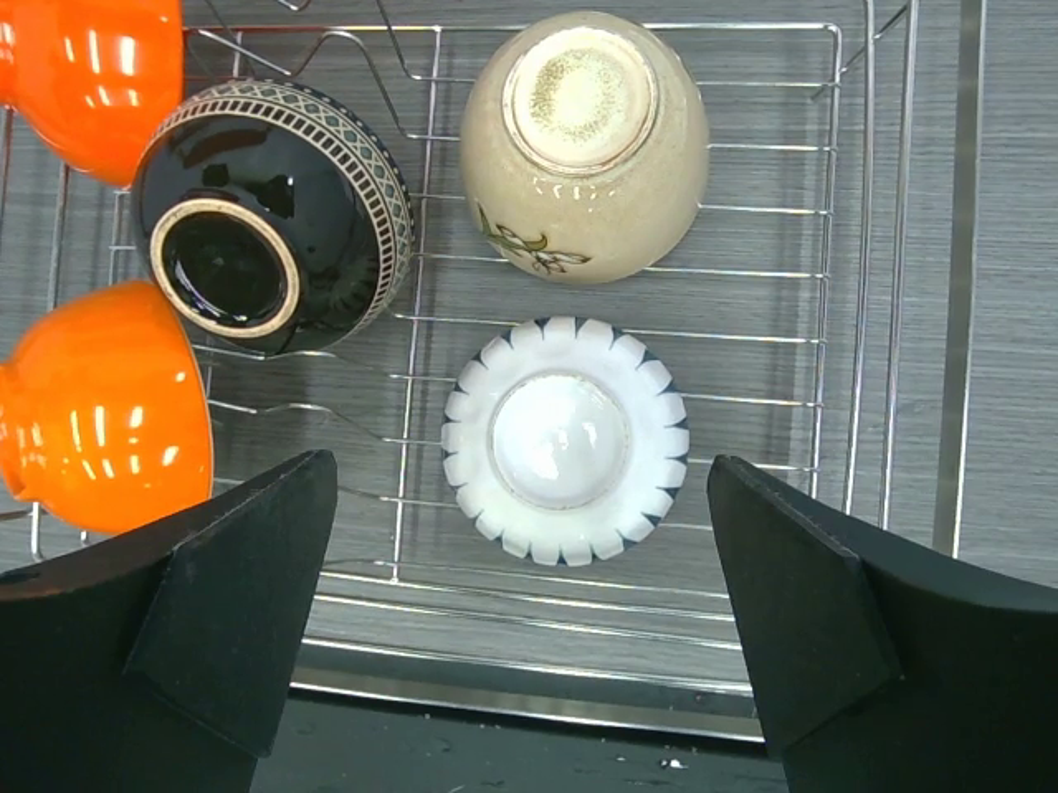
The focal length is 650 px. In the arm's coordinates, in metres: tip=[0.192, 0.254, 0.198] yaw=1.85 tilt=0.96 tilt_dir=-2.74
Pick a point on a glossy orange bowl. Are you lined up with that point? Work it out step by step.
Glossy orange bowl: pixel (104, 412)
Going straight down, the gripper lands at: (568, 461)
Gap right in the image ≈ -0.170 m
Gap up in the image ≈ 0.017 m
Image right, in the arm's axes = (cos(yaw), sin(yaw)) = (cos(1.85), sin(1.85)) = (-0.276, 0.961)
Image up, in the arm's axes = (-sin(yaw), cos(yaw)) = (-0.961, -0.276)
Move = gap right × image right + gap up × image up = -0.170 × (-0.276, 0.961) + 0.017 × (-0.961, -0.276) = (0.031, -0.168) m
Goal = tip + move = (0.192, 0.254) + (0.031, -0.168) = (0.223, 0.086) m
Length of the move = √(0.031² + (-0.168)²) = 0.171 m
Lined up (within 0.02 m)? 0.171 ≥ 0.02, so no
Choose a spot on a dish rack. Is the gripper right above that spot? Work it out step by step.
Dish rack: pixel (769, 314)
Going straight down, the gripper lands at: (568, 461)
Gap right in the image ≈ 0.092 m
Gap up in the image ≈ 0.071 m
Image right, in the arm's axes = (cos(yaw), sin(yaw)) = (cos(1.85), sin(1.85)) = (-0.276, 0.961)
Image up, in the arm's axes = (-sin(yaw), cos(yaw)) = (-0.961, -0.276)
Move = gap right × image right + gap up × image up = 0.092 × (-0.276, 0.961) + 0.071 × (-0.961, -0.276) = (-0.094, 0.069) m
Goal = tip + move = (0.192, 0.254) + (-0.094, 0.069) = (0.098, 0.323) m
Length of the move = √((-0.094)² + 0.069²) = 0.117 m
Lined up (within 0.02 m)? 0.117 ≥ 0.02, so no
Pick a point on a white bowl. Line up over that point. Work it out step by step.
White bowl: pixel (564, 436)
Going straight down, the gripper lands at: (568, 461)
Gap right in the image ≈ -0.001 m
Gap up in the image ≈ 0.010 m
Image right, in the arm's axes = (cos(yaw), sin(yaw)) = (cos(1.85), sin(1.85)) = (-0.276, 0.961)
Image up, in the arm's axes = (-sin(yaw), cos(yaw)) = (-0.961, -0.276)
Move = gap right × image right + gap up × image up = -0.001 × (-0.276, 0.961) + 0.010 × (-0.961, -0.276) = (-0.009, -0.004) m
Goal = tip + move = (0.192, 0.254) + (-0.009, -0.004) = (0.183, 0.250) m
Length of the move = √((-0.009)² + (-0.004)²) = 0.010 m
Already lined up (within 0.02 m)? 0.010 < 0.02, so yes
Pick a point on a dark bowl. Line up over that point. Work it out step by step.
Dark bowl: pixel (273, 223)
Going straight down, the gripper lands at: (568, 461)
Gap right in the image ≈ -0.097 m
Gap up in the image ≈ 0.082 m
Image right, in the arm's axes = (cos(yaw), sin(yaw)) = (cos(1.85), sin(1.85)) = (-0.276, 0.961)
Image up, in the arm's axes = (-sin(yaw), cos(yaw)) = (-0.961, -0.276)
Move = gap right × image right + gap up × image up = -0.097 × (-0.276, 0.961) + 0.082 × (-0.961, -0.276) = (-0.052, -0.116) m
Goal = tip + move = (0.192, 0.254) + (-0.052, -0.116) = (0.140, 0.138) m
Length of the move = √((-0.052)² + (-0.116)²) = 0.127 m
Already lined up (within 0.02 m)? 0.127 ≥ 0.02, so no
